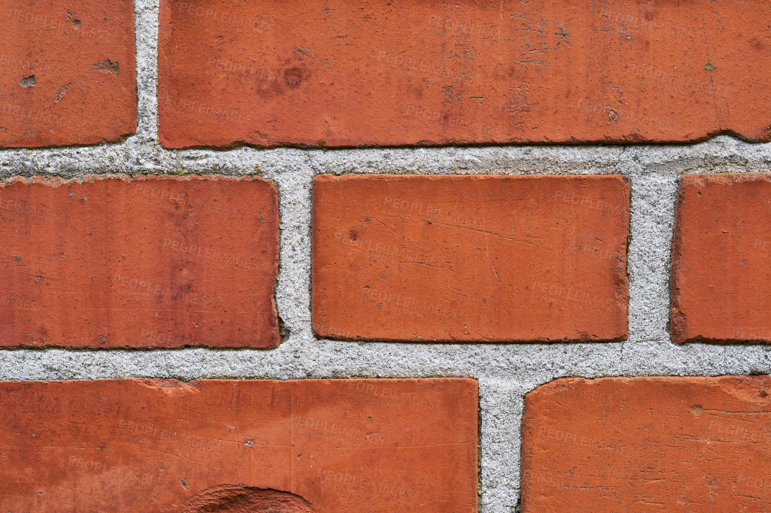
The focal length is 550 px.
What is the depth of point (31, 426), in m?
0.203
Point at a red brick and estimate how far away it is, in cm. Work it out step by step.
Location: (469, 258)
Opposite edges: (312, 258), (624, 258)
Size in pixels = 624 - 312 = 312 px
Real size ≈ 10.8 cm
Distance = focal length × real size / size in pixels = 550 × 10.8 / 312 = 19.0 cm
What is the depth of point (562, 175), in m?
0.190
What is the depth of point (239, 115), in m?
0.191
